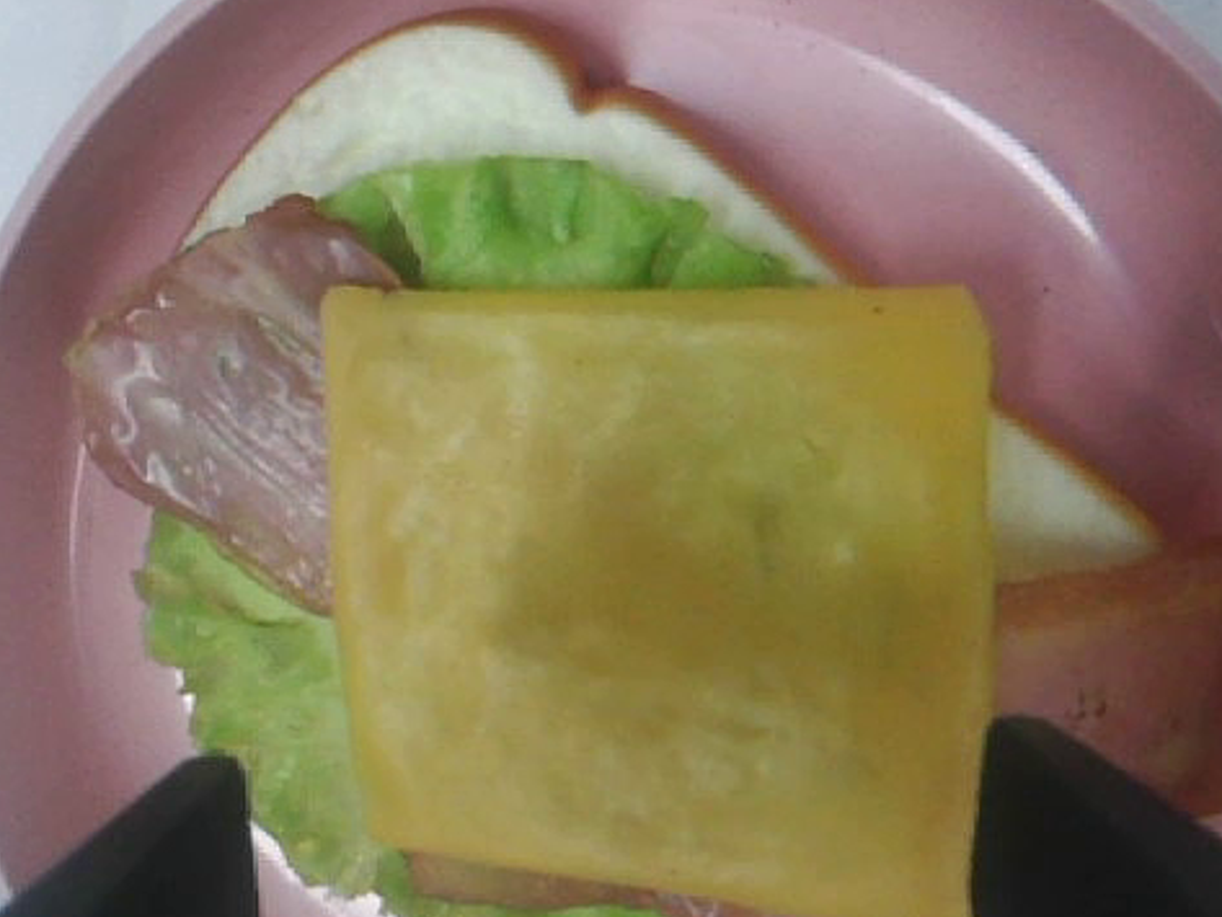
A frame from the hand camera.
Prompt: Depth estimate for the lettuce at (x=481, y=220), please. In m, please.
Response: approximately 0.171m

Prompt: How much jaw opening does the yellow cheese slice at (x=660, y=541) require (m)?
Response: approximately 0.083m

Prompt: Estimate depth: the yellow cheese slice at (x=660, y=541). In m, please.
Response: approximately 0.159m

